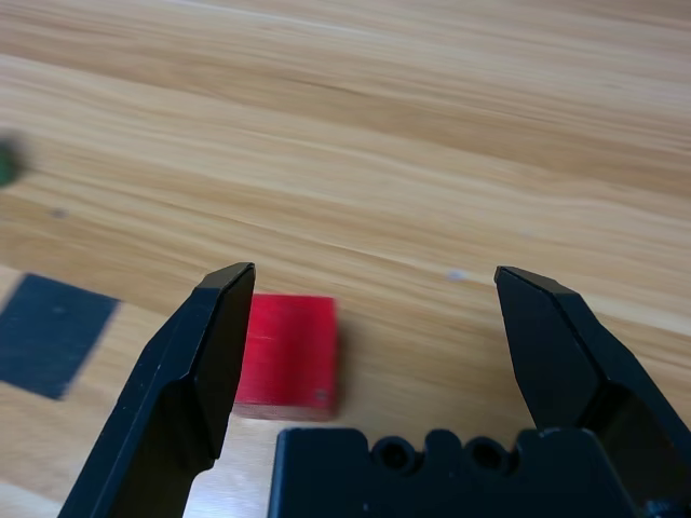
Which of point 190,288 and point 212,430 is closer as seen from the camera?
point 212,430

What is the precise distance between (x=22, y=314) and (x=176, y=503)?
0.587 ft

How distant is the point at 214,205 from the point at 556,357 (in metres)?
0.191

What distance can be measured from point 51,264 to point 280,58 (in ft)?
0.646

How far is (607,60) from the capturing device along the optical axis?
27.3cm

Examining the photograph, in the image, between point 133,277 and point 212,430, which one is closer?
point 212,430

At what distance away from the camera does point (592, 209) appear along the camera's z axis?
213 mm

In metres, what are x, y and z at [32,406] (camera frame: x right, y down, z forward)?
(-0.135, 0.065, 0.186)

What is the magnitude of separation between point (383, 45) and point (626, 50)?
0.160 m

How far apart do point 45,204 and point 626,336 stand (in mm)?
307

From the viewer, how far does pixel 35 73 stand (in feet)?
0.990

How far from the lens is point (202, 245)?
0.222 m

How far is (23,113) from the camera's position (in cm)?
28.2

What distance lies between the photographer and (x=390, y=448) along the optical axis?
2.42 inches

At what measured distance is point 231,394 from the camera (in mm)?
105

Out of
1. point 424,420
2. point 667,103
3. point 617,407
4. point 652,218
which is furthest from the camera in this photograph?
point 667,103

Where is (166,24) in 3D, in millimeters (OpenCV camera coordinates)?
(-134, -182, 327)

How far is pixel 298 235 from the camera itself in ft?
0.722

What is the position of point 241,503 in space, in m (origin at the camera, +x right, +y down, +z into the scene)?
(-0.039, 0.098, 0.169)

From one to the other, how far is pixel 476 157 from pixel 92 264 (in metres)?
0.215

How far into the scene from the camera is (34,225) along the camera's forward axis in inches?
9.25

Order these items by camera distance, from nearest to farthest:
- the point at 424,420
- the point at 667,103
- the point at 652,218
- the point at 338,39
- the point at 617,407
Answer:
the point at 617,407, the point at 424,420, the point at 652,218, the point at 667,103, the point at 338,39

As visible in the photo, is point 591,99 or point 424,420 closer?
point 424,420
